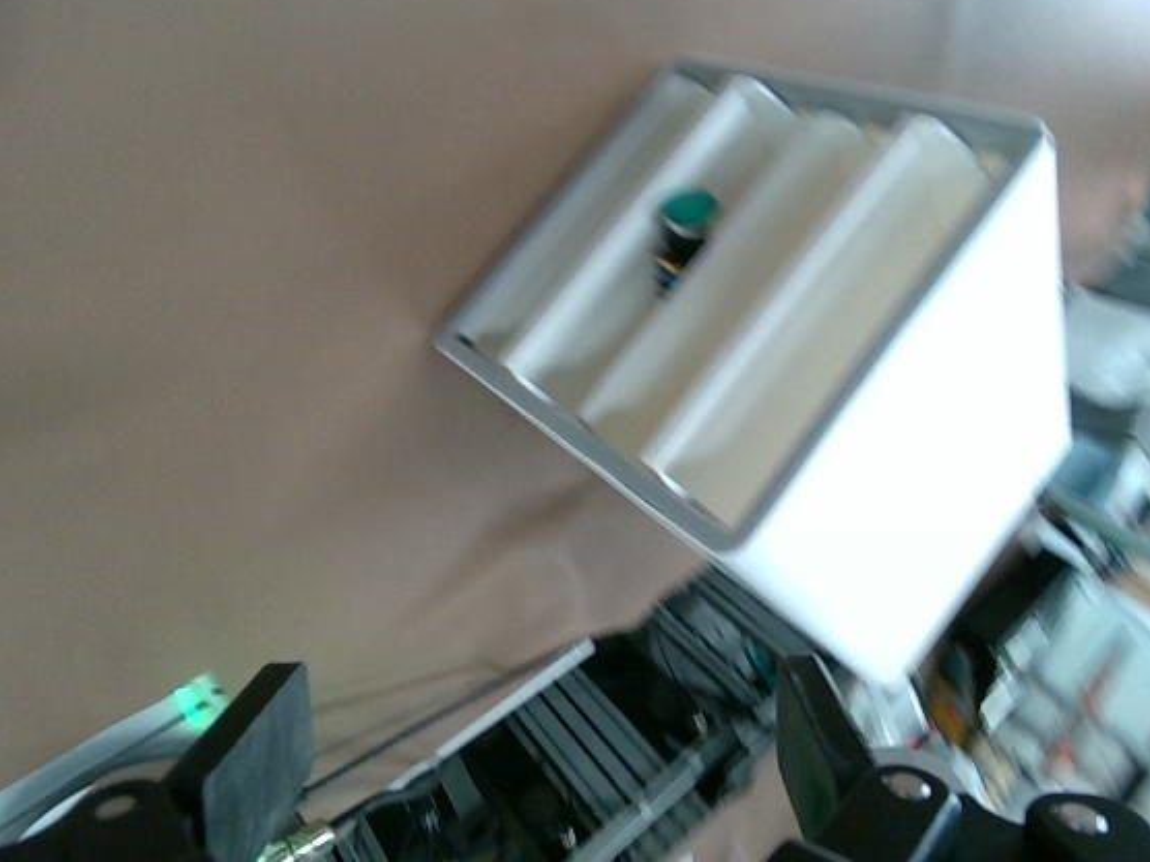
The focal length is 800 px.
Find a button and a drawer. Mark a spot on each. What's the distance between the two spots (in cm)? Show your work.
Button: at (687, 224), depth ~ 52.4 cm
Drawer: at (594, 251), depth ~ 52.1 cm
Difference in the image plane ~ 6.3 cm
Depth difference = 52.4 - 52.1 = 0.3 cm
Distance = sqrt(difference in the image plane**2 + depth difference**2) = sqrt(6.3**2 + 0.3**2) = 6.3 cm
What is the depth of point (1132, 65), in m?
1.113
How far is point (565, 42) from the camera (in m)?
0.537
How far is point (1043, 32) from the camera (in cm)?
92.2
